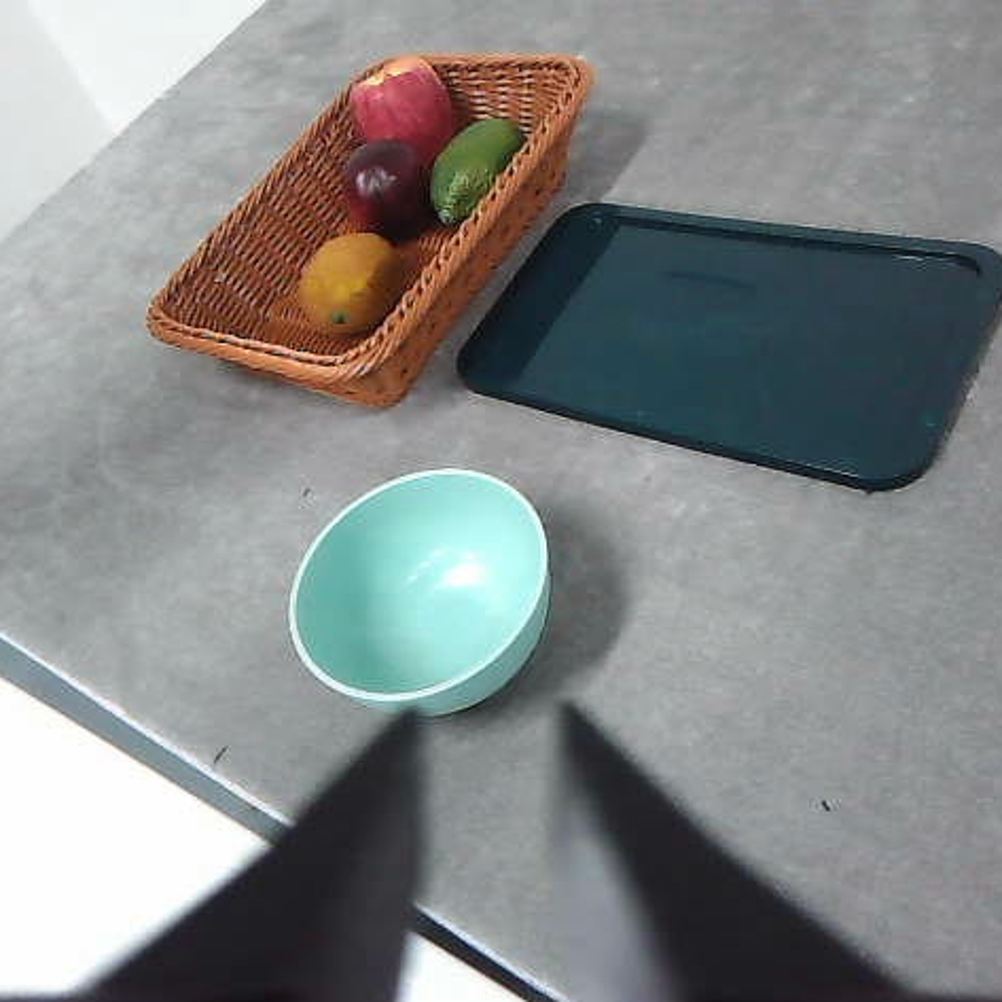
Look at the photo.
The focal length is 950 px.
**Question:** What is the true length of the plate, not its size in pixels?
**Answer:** Roughly 26.8 centimeters.

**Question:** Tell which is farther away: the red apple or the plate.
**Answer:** Probably the red apple.

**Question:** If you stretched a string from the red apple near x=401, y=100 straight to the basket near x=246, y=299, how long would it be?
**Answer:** Somewhere around 16.7 centimeters.

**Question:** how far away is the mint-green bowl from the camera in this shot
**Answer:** Close to 46.5 centimeters.

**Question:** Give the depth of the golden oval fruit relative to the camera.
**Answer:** Looks like 56.0 centimeters.

